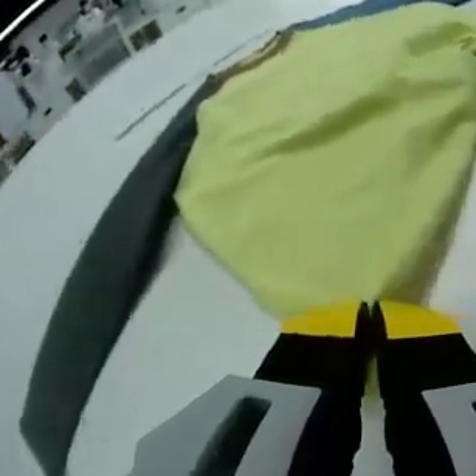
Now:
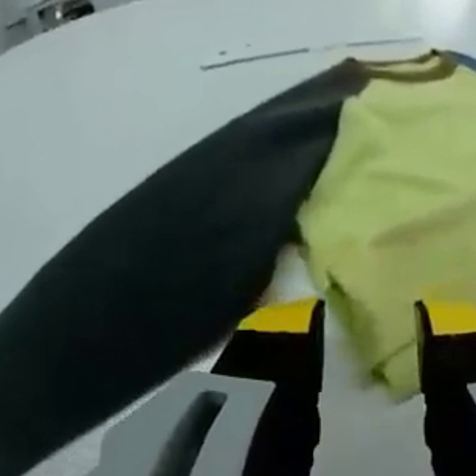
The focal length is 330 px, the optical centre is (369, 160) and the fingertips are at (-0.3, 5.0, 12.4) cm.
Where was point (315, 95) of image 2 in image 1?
[185, 115]
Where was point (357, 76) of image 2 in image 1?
[214, 85]
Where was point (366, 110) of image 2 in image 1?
[214, 104]
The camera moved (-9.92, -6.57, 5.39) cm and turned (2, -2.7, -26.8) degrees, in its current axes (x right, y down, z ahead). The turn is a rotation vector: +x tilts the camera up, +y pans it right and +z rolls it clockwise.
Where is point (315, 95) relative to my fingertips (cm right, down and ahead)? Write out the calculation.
In image 1: (185, 115)
Lens distortion: too large to triangulate
Estimated depth ≈ 28.4 cm
Right of the camera ≈ -4.8 cm
Down from the camera ≈ -5.7 cm
From the fingertips = (right, down, depth) - fingertips = (-4.8, -5.7, 28.4) - (-0.3, 5.0, 12.4) = (-4.5, -10.7, 16.0) cm
Between the fingers? no
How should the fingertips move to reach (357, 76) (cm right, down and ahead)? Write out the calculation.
In image 1: (214, 85)
Lens distortion: too large to triangulate
Estimated depth ≈ 31.6 cm
Right of the camera ≈ -1.2 cm
Down from the camera ≈ -8.2 cm
From the fingertips = (right, down, depth) - fingertips = (-1.2, -8.2, 31.6) - (-0.3, 5.0, 12.4) = (-0.9, -13.2, 19.2) cm
Between the fingers? no
